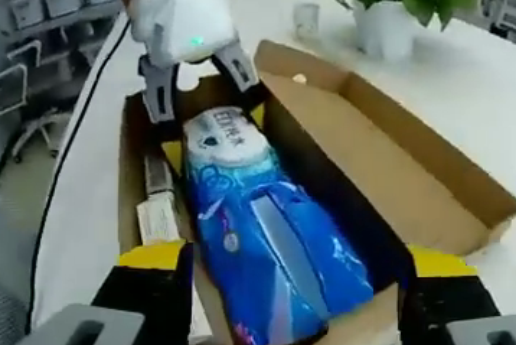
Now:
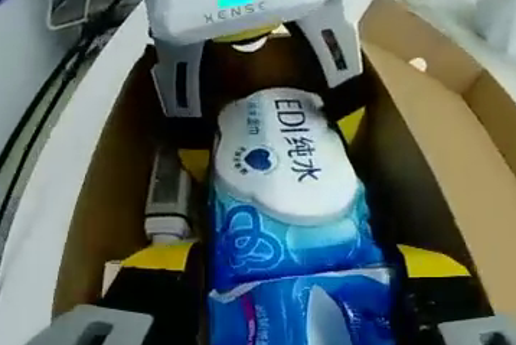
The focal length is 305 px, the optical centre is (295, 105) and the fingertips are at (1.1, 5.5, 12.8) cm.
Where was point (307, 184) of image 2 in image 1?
[239, 147]
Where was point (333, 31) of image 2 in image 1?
[238, 60]
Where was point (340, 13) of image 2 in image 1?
[241, 50]
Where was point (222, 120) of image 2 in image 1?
[185, 129]
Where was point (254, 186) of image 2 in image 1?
[212, 152]
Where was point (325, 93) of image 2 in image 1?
[240, 101]
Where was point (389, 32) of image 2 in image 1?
[274, 63]
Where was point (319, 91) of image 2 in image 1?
[237, 103]
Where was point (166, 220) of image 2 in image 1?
[161, 194]
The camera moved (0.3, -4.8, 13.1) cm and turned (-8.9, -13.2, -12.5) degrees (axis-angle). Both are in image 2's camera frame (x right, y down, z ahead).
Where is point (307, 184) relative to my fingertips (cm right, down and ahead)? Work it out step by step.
Match in image 1: (239, 147)
Lens distortion: small
With the camera's turn undone = (239, 147) rotated by (8.9, 13.2, 12.5) degrees = (307, 94)
Shift in y = 94 - 184 = -90 px
Pixels from centre = 94 - 105 = -11 px
Depth = (focal length · move down - pixels from centre · move ahead) / shift = (305 · (-4.8) - (-11) · 13.1) / (-90) = (-1464 - (-144.1)) / (-90) = -1319.9 / (-90) = 14.7 cm
Right of the camera = (x - centre x) · depth / focal length = (307 - 295) · 14.7 / 305 = 0.6 cm
Down from the camera = (y - centre y) · depth / focal length = (184 - 105) · 14.7 / 305 = 3.8 cm
Offset = (right, down, depth) - fingertips = (0.6, 3.8, 14.7) - (1.1, 5.5, 12.8) = (-0.5, -1.7, 1.9) cm
Between the fingers? no
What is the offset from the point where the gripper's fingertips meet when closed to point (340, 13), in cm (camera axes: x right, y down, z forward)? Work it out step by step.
Match in image 1: (241, 50)
Lens distortion: too large to triangulate
Depth ≈ 15.4 cm
Right of the camera ≈ 2.4 cm
Down from the camera ≈ -4.9 cm
Offset = (right, down, depth) - fingertips = (2.4, -4.9, 15.4) - (1.1, 5.5, 12.8) = (1.3, -10.4, 2.6) cm
Between the fingers? no
